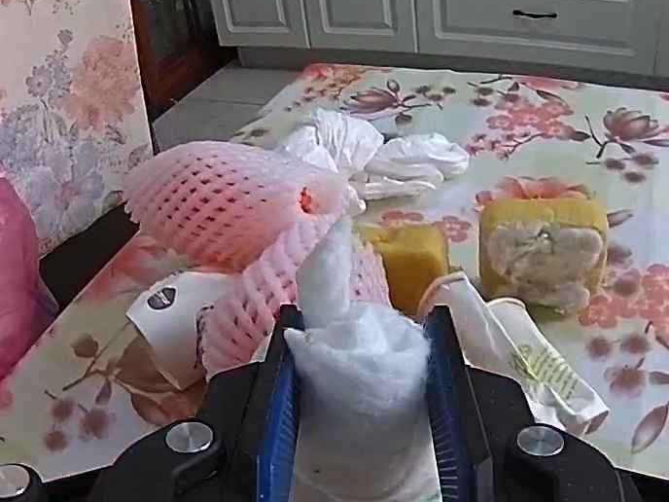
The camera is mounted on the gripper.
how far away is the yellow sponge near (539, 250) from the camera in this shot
27.6 centimeters.
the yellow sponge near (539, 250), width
6.2 centimeters.
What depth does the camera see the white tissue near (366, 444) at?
10.5 centimeters.
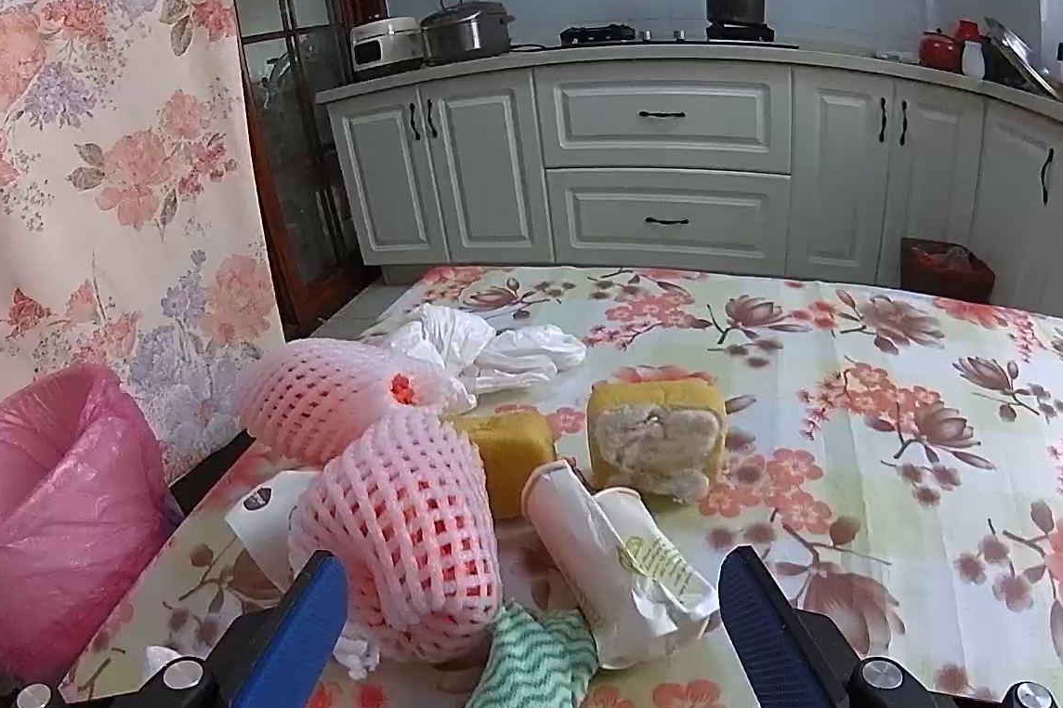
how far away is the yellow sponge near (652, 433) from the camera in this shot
25.1 centimeters.
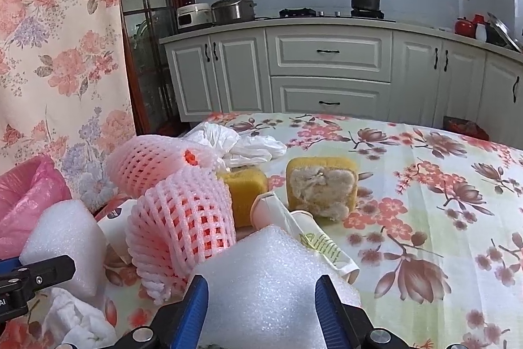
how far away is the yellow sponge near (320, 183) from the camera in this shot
23.0 centimeters.
